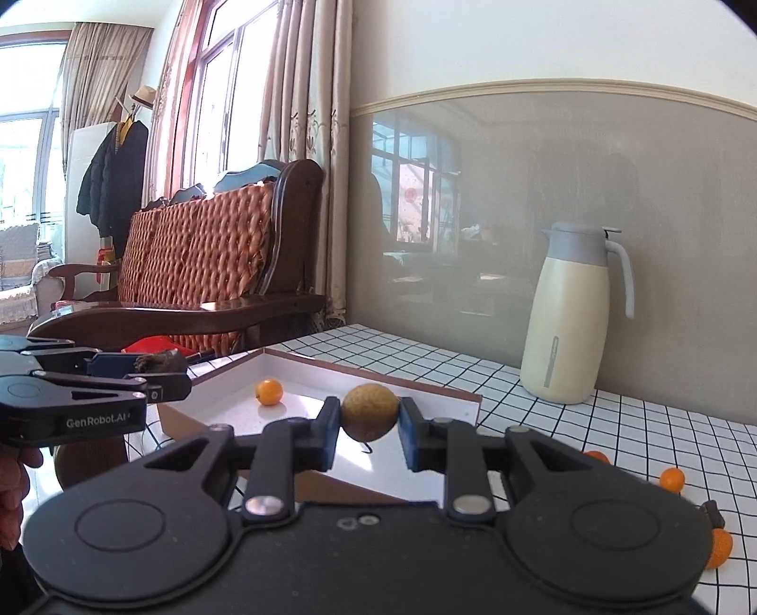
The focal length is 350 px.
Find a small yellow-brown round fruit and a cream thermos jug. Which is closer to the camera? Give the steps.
Small yellow-brown round fruit: at (369, 406), depth ≈ 13.2 cm
Cream thermos jug: at (566, 336), depth ≈ 44.8 cm
Comparison: 13.2 < 44.8
Closer to the camera: small yellow-brown round fruit
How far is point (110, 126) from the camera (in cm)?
204.0
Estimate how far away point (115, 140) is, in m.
1.725
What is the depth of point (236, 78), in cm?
133.7
